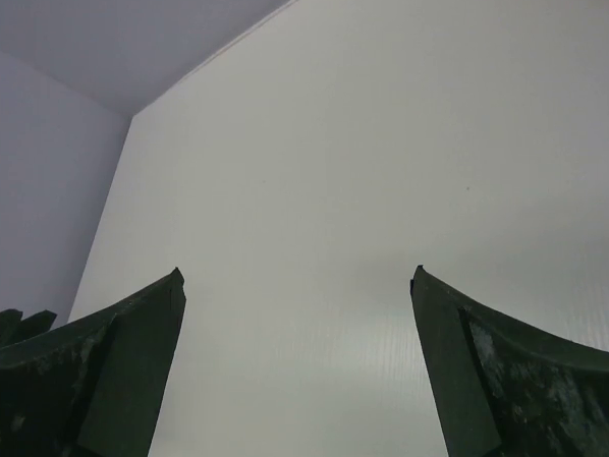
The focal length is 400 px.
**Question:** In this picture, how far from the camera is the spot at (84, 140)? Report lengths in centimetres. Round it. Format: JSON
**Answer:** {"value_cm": 87}

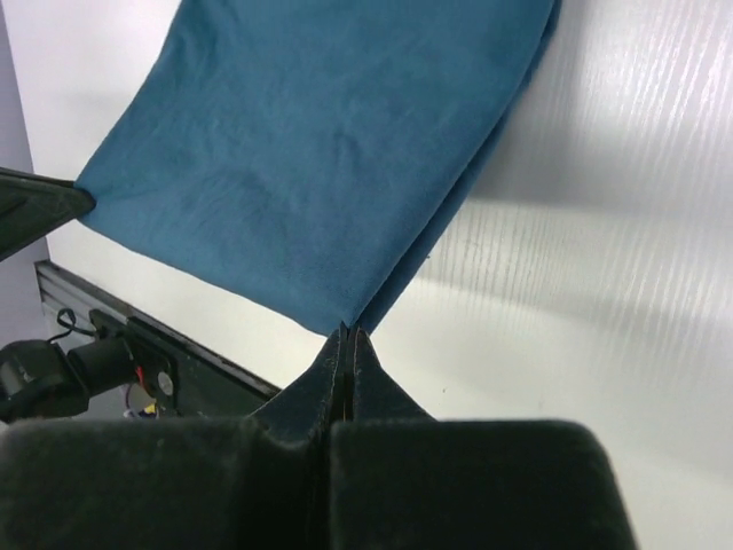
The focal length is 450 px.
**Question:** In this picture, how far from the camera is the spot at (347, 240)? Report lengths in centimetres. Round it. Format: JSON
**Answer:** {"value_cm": 23}

